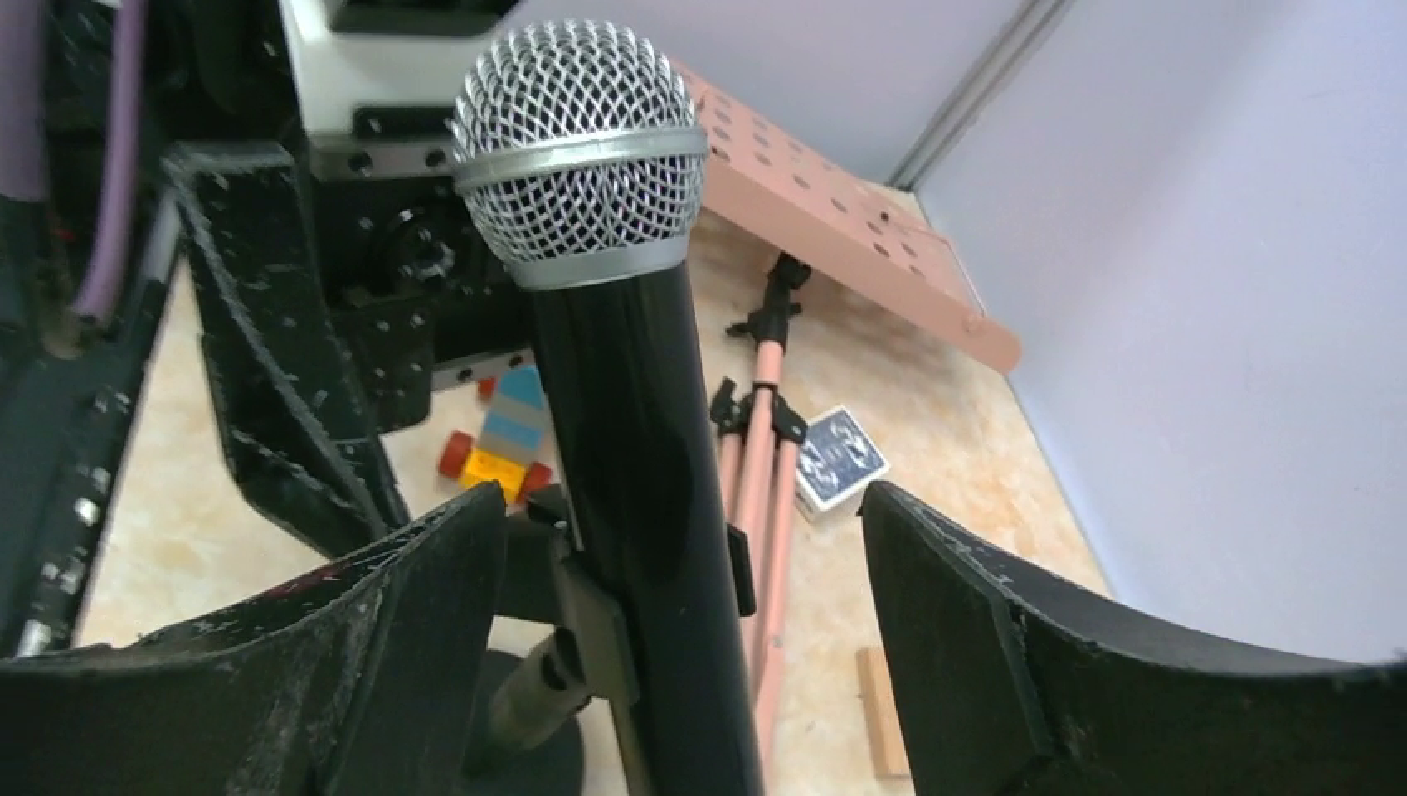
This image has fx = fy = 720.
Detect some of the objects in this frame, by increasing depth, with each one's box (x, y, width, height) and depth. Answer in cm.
1. colorful toy car: [438, 365, 115, 139], 39.3 cm
2. small white box: [796, 406, 93, 115], 54.1 cm
3. pink music stand: [674, 61, 346, 712], 60.7 cm

